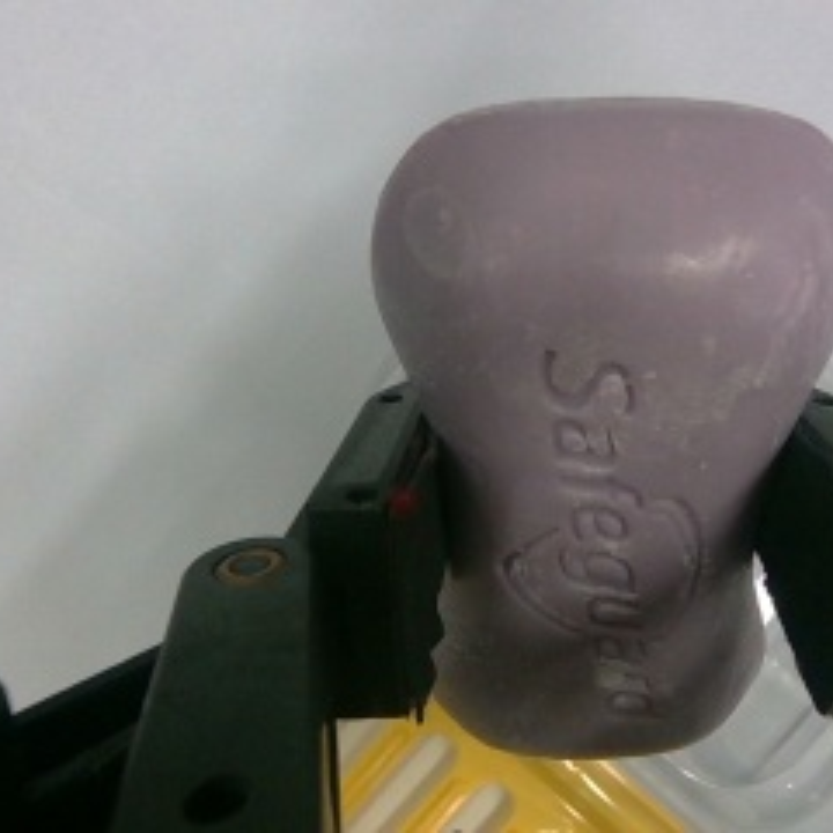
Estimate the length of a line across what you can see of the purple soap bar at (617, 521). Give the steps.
Real size ≈ 7.7 cm
Endpoints: (617, 102), (617, 754)
Size in pixels = 754 − 102 = 652 px
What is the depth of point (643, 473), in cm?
8.1
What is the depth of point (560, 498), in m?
0.083
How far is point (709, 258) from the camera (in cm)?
7.3
